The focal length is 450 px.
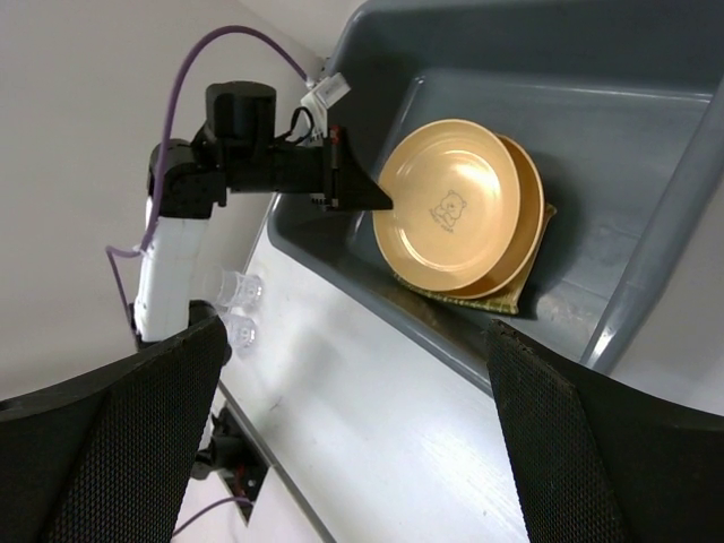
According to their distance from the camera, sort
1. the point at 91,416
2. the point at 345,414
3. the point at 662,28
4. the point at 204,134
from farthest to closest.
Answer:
the point at 345,414, the point at 204,134, the point at 662,28, the point at 91,416

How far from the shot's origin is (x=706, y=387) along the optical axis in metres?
0.39

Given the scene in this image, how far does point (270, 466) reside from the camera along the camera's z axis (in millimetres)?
764

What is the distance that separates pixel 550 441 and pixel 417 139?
0.50m

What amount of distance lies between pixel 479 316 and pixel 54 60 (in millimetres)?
759

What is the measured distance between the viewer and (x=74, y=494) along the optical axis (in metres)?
0.07

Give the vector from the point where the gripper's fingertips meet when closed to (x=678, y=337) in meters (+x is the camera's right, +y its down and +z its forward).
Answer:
(0.291, 0.045, 0.260)

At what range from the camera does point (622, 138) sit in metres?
0.48

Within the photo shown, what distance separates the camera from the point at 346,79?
64.9 cm

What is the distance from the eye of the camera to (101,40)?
0.72 meters

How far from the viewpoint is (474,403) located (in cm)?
53.7

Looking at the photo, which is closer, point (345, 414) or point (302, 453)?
point (345, 414)

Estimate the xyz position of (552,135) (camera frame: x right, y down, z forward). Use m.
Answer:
(0.219, -0.161, 0.534)

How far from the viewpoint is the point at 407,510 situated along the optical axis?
0.57m

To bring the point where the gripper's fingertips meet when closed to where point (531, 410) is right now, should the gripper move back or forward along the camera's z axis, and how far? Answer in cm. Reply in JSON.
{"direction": "back", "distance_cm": 4.5}

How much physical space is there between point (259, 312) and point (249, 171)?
1.521 feet

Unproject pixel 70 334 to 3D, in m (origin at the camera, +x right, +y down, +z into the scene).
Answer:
(-0.592, 0.130, 0.863)

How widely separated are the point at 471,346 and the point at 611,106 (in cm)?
31.5

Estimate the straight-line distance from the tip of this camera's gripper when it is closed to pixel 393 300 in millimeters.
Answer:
353

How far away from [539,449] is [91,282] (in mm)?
949

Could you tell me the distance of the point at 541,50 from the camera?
0.50m

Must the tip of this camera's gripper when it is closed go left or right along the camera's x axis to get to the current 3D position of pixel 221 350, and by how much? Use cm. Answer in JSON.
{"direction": "left", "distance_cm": 4.2}

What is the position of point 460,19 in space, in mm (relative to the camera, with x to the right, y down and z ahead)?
(104, -291, 516)

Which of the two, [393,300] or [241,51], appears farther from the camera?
[241,51]

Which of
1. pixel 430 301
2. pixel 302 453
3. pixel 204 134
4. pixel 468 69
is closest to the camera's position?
pixel 204 134

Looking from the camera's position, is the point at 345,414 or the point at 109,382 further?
the point at 345,414

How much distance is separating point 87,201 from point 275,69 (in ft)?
1.46
